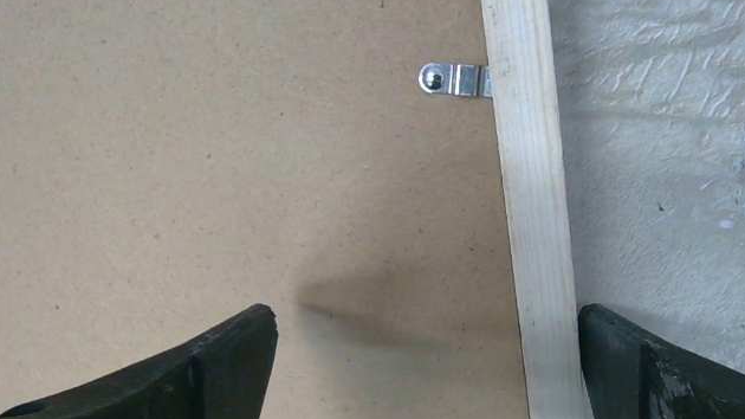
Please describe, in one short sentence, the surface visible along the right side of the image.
It is a light grey surface with a wrinkled, uneven texture.

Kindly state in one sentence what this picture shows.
The picture shows two dark gripper fingers near a brown board edged by a pale wooden strip, with a small metal clip fastened to the board.

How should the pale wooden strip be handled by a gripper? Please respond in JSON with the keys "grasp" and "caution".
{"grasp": "Close the two fingers on opposite sides of the strip, across its narrow width.", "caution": "Use moderate force and avoid catching the small metal clip attached beside it."}

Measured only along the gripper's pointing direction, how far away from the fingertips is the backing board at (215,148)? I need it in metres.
0.050

